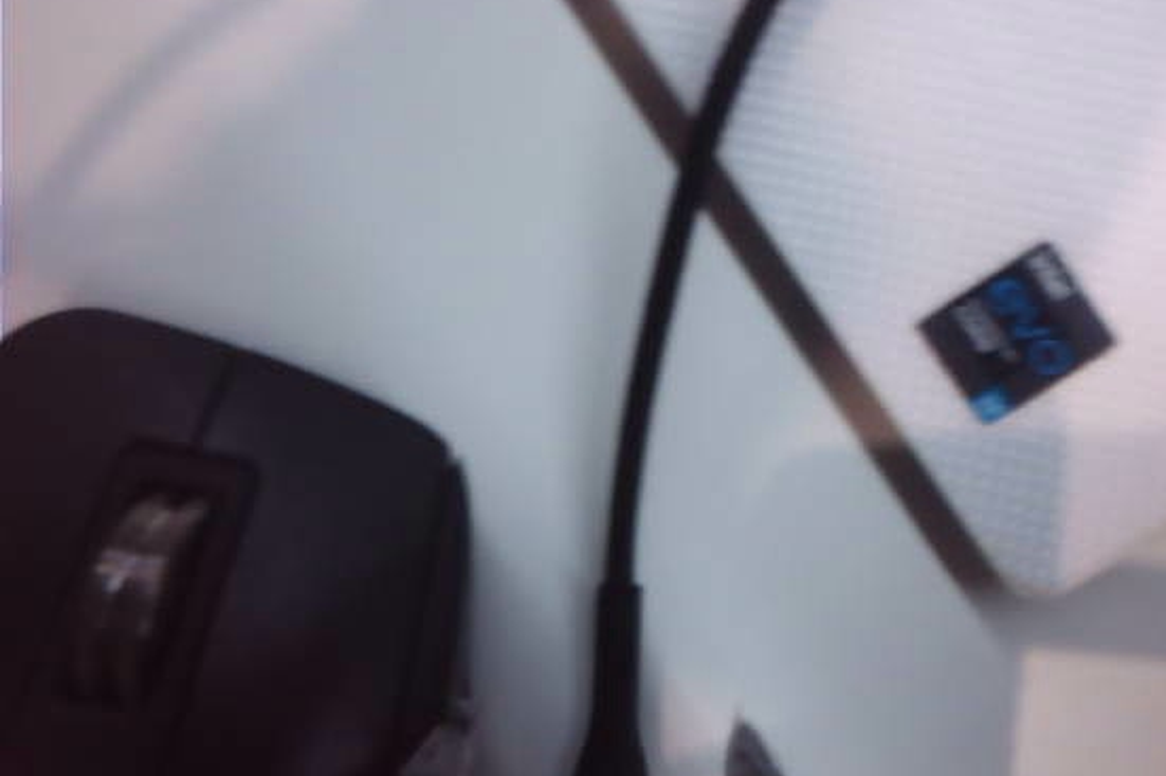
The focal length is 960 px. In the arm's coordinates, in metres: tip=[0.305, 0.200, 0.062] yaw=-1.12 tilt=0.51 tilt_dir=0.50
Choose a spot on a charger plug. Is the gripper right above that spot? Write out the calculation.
Charger plug: at (608, 751)
Spot straight below the gripper: (619, 663)
Error right in the image ≈ -0.001 m
Error up in the image ≈ -0.011 m
Image right, in the arm's axes = (cos(yaw), sin(yaw)) = (cos(-1.12), sin(-1.12)) = (0.436, -0.900)
Image up, in the arm's axes = (-sin(yaw), cos(yaw)) = (0.900, 0.436)
Move = error right × image right + error up × image up = -0.001 × (0.436, -0.900) + (-0.011) × (0.900, 0.436) = (-0.010, -0.004) m
Target = tip + move = (0.305, 0.200) + (-0.010, -0.004) = (0.295, 0.196) m
Length of the move = √((-0.010)² + (-0.004)²) = 0.011 m
Lined up (within 0.02 m)? 0.011 < 0.02, so yes
